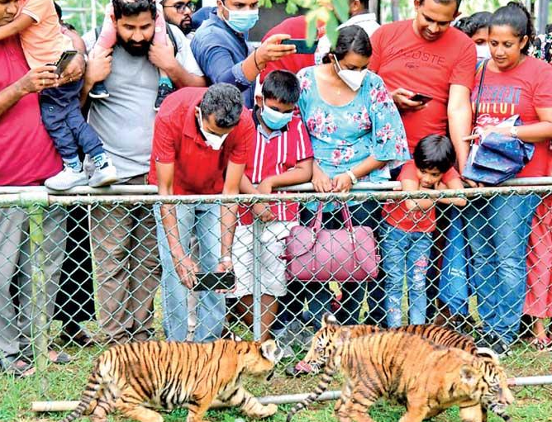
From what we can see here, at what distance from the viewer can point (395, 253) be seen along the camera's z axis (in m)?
5.31

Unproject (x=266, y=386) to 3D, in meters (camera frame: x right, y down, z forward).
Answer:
(-0.05, 0.93, 4.93)

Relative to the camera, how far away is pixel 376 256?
5.04 m

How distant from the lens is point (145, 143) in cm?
535

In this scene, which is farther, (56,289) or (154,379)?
(56,289)

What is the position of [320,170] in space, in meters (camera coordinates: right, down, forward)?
(0.25, -0.23, 5.24)

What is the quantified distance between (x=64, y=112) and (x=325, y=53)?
1.59 m

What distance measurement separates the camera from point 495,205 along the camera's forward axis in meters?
5.28

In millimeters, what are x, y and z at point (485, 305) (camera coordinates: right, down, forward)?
(1250, 562, 5500)

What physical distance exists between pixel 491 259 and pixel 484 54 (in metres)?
1.56

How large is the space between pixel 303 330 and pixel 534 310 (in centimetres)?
142

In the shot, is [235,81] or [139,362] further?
[235,81]

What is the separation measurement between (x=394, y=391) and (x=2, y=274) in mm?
2196

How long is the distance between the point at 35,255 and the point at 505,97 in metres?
2.79

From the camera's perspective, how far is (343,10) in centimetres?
256

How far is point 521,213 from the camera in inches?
210

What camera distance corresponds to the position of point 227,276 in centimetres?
449

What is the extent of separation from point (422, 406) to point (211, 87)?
1.87 m

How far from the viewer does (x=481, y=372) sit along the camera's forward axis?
4177 millimetres

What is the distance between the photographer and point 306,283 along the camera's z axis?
5.08 meters
